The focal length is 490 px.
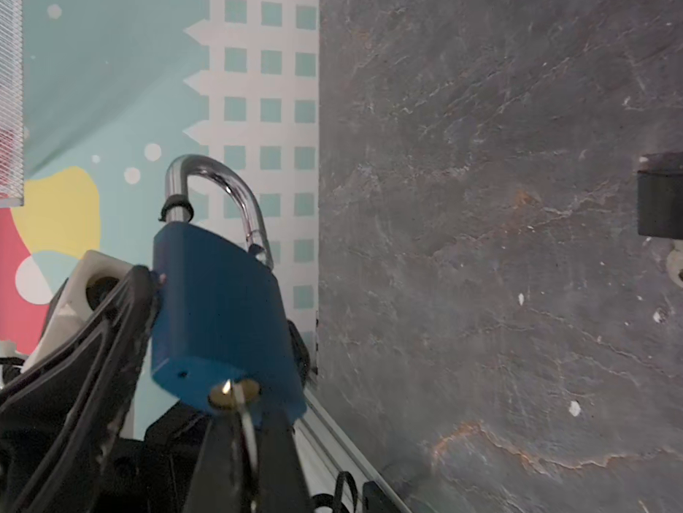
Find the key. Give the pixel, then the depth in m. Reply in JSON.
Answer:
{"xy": [248, 430], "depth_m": 0.091}

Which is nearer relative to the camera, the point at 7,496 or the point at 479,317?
the point at 7,496

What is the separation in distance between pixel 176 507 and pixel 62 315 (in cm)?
8.1

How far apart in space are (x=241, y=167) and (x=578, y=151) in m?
0.431

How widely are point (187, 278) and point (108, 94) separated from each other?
0.532 metres

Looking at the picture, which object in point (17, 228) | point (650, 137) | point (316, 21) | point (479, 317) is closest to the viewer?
point (650, 137)

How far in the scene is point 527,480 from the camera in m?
0.352

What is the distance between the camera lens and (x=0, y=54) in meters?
0.365

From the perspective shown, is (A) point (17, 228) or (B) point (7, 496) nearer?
(B) point (7, 496)

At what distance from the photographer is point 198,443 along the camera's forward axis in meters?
0.157

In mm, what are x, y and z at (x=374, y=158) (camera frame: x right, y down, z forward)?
(29, -90, 477)

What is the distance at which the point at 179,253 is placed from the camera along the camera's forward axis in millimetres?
107

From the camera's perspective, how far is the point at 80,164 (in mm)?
537

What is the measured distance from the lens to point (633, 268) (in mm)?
274

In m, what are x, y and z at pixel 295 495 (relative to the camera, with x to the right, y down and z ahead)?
(-0.008, 0.032, 0.077)

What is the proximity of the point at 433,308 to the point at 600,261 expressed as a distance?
15.0 cm

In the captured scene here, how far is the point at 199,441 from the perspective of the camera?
0.157 meters

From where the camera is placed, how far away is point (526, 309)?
0.336m
